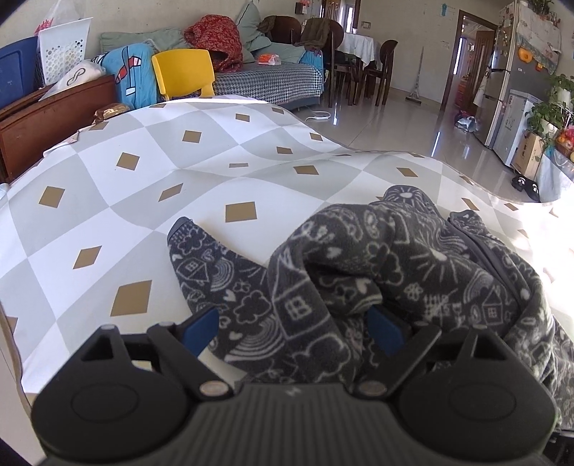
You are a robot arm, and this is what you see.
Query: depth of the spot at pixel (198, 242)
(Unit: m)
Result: ~0.282 metres.
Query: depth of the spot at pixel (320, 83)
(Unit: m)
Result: ~1.899 metres.
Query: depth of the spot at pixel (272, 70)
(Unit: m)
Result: ~1.339 metres.
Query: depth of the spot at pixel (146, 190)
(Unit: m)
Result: ~0.461 metres.
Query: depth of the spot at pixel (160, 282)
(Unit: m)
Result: ~0.261 metres.
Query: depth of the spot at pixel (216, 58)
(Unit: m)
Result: ~1.072 metres.
